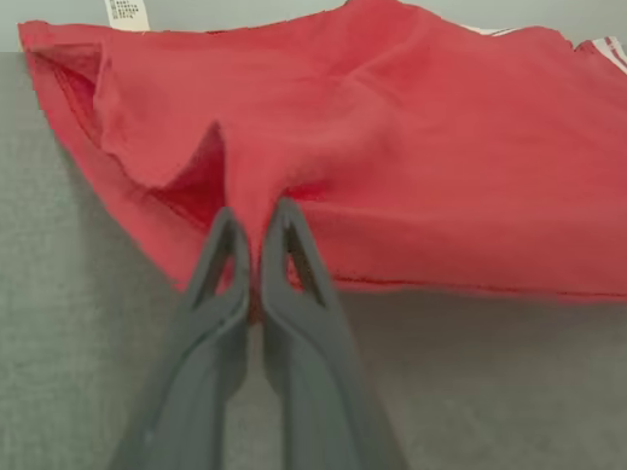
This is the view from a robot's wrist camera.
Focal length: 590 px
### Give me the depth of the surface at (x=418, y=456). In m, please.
0.184

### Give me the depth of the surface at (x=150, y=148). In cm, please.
24.4

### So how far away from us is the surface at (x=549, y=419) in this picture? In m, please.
0.205

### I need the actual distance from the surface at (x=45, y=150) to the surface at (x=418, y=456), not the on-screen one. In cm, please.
19.7

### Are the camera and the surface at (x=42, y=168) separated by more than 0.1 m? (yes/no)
Yes.

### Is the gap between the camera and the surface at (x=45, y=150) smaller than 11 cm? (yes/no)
No.

